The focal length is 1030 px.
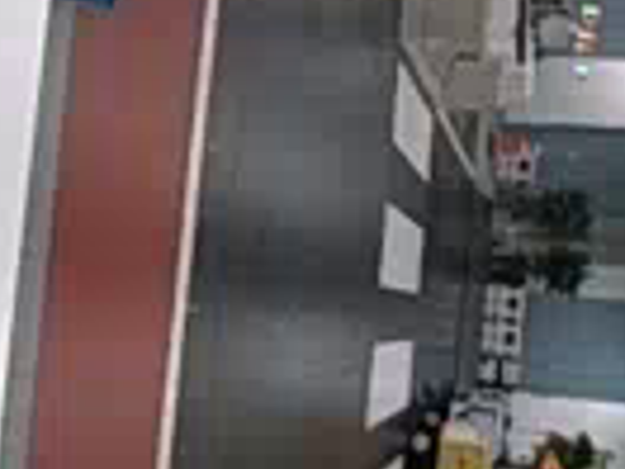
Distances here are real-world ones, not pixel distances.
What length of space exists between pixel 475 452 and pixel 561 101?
7.681 metres

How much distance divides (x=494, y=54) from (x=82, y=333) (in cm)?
672.1

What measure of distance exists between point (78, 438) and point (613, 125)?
1341.1cm

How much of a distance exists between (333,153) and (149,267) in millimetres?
2400

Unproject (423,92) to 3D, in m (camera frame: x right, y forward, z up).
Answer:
(0.871, 8.201, 1.129)

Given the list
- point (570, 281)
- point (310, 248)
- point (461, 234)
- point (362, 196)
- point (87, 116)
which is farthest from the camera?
point (570, 281)

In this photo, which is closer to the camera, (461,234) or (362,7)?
(362,7)

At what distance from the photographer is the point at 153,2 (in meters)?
2.727

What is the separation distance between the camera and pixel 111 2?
2263 millimetres

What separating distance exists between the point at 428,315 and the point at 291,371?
5.198 meters

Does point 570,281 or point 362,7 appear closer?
point 362,7

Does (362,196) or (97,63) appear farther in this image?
(362,196)

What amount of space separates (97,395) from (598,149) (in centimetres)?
1323.8

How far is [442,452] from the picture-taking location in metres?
8.641

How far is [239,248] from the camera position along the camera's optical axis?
368.0cm

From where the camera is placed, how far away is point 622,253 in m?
14.865

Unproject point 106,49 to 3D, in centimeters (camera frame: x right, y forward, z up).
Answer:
(-50.0, 246.2, 44.7)

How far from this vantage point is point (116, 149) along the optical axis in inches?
101.31

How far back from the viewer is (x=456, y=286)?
12.141m

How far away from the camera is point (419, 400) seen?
9.403 metres

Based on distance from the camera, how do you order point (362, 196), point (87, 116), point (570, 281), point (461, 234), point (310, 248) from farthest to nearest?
point (570, 281) > point (461, 234) > point (362, 196) > point (310, 248) > point (87, 116)

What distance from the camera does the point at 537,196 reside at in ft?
49.438

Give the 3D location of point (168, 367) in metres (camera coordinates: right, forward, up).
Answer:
(-0.436, 3.074, -0.396)
